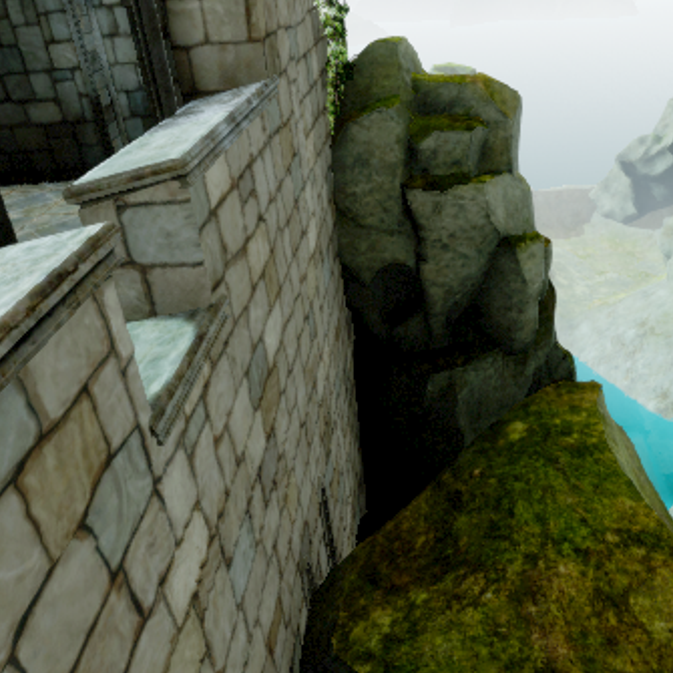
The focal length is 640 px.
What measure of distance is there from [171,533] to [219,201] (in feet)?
6.02

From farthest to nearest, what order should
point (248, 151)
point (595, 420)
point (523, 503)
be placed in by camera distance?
point (595, 420) → point (523, 503) → point (248, 151)

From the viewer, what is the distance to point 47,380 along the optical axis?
2053 mm

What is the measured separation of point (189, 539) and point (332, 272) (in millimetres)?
4849

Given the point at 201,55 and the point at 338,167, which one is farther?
the point at 338,167

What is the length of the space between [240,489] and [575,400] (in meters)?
3.49

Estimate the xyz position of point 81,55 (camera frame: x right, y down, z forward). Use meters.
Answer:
(-3.42, -3.80, 8.38)

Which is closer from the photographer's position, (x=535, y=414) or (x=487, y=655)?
(x=487, y=655)

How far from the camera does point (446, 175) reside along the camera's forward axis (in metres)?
7.60

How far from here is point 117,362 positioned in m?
2.49

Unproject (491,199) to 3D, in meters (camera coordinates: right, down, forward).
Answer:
(1.83, -1.64, 7.46)

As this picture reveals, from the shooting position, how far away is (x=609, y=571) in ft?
14.7

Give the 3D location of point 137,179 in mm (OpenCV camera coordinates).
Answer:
(-991, -794, 3170)

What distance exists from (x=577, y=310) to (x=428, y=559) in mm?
73611

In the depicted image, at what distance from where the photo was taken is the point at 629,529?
473 cm

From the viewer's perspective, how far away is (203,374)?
3405mm

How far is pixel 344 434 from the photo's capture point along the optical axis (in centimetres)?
836

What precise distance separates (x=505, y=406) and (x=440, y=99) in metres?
4.20

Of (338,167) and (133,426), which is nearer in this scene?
(133,426)

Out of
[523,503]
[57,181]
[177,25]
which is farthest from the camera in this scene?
[57,181]

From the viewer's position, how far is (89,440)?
2.29 metres

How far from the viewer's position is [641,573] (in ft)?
14.5

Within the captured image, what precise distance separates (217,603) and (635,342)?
2753 inches
